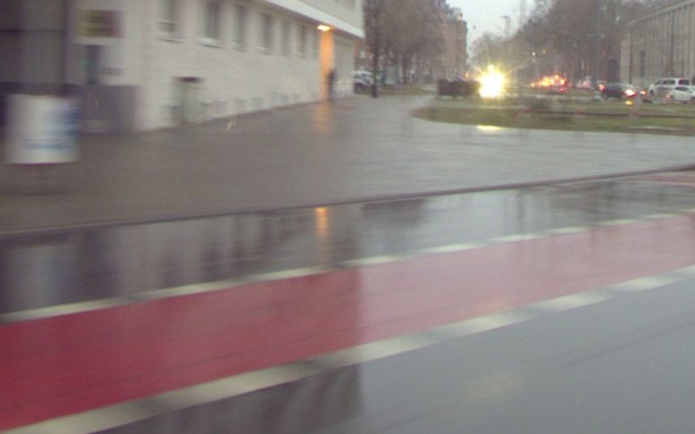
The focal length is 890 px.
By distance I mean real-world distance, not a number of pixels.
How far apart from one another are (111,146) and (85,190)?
5.07 m

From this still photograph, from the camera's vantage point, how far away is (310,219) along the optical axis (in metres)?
10.2

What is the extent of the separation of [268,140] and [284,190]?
6408 millimetres

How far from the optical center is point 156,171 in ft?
44.5

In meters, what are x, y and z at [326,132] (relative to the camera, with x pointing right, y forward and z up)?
(-0.51, 21.30, 1.95)

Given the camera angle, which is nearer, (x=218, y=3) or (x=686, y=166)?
(x=686, y=166)

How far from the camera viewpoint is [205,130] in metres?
20.7

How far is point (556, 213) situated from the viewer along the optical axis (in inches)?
442

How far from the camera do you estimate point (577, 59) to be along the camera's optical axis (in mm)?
67552

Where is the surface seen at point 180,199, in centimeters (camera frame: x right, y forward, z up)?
(-215, 1141, 21)

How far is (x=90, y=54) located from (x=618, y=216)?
44.0 ft

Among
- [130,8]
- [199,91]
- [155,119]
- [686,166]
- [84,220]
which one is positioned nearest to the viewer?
[84,220]

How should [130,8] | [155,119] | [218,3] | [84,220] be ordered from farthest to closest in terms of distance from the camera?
[218,3]
[155,119]
[130,8]
[84,220]

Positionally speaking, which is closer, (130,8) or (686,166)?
(686,166)

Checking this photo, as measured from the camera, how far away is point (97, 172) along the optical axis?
519 inches

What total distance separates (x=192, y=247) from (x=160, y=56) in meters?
5.54

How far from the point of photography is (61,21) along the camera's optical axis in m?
20.2

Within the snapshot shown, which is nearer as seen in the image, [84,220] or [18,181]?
[84,220]

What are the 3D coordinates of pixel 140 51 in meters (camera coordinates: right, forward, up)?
(-4.87, 20.37, 3.70)

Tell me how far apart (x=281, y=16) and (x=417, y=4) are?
142ft

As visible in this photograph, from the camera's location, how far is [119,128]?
20122 mm

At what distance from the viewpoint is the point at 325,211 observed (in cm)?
1099

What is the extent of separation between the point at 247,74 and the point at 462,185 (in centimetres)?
1742
